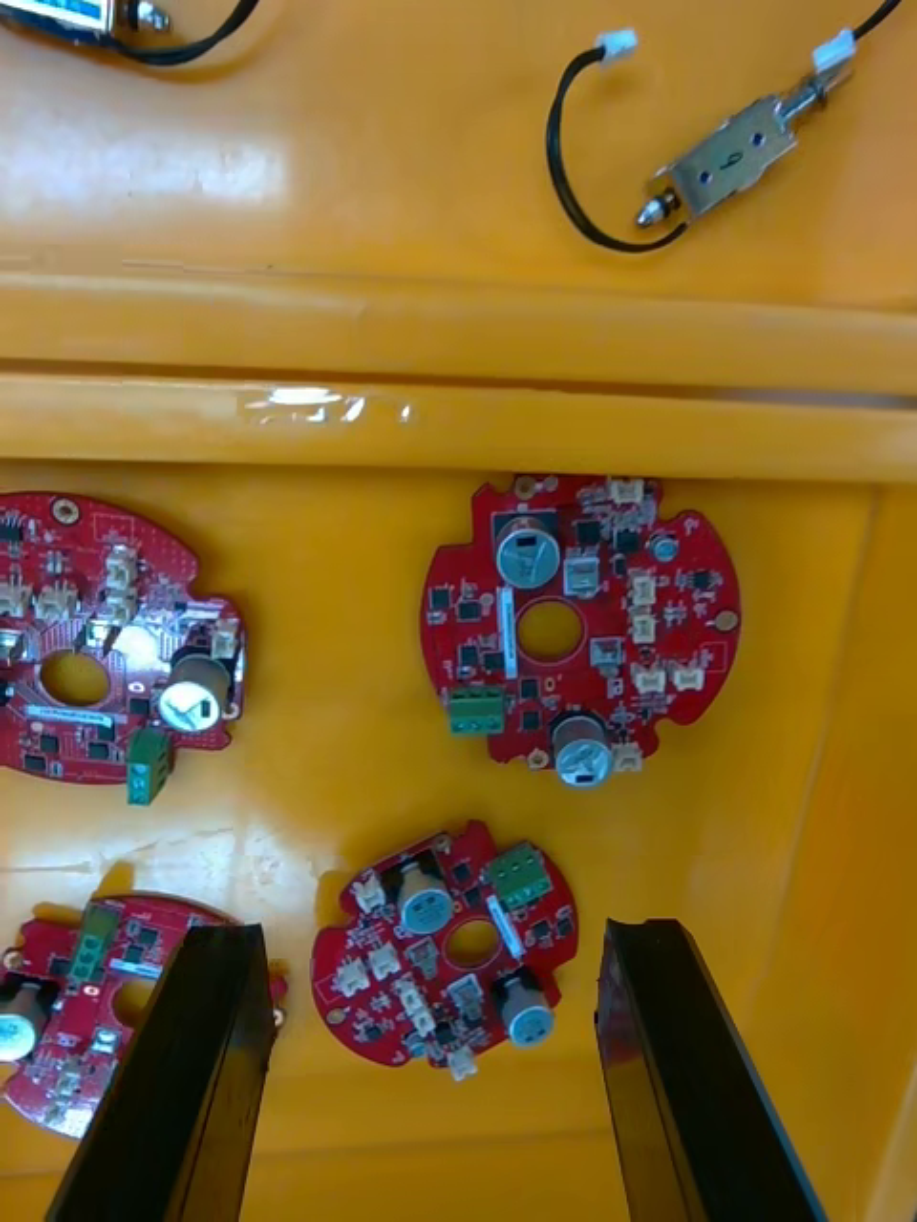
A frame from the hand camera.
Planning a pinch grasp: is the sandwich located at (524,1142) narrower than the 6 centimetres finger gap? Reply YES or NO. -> I can't answer that: there isn't a sandwich in the photo.
Where in the image do you see a small round red circuit board, and how far from the camera (in cm)? -> (444,944), 24.6 centimetres
